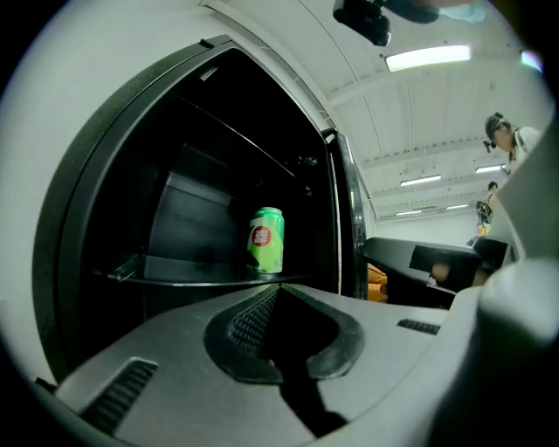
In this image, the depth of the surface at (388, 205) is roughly 4.6m.
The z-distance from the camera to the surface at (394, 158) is 2.2m.
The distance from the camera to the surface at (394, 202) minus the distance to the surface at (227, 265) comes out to 3.7m.
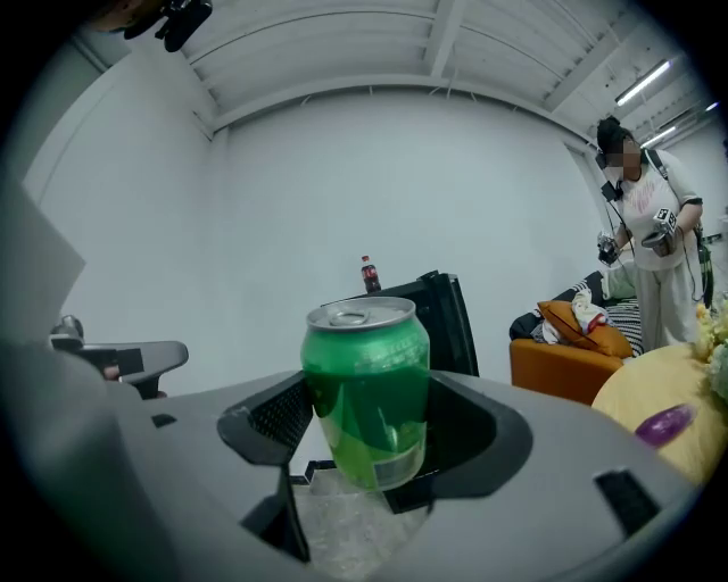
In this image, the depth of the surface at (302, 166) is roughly 0.9m.
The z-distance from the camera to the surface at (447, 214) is 0.9m.
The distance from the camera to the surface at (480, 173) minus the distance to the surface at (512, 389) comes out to 0.9m.
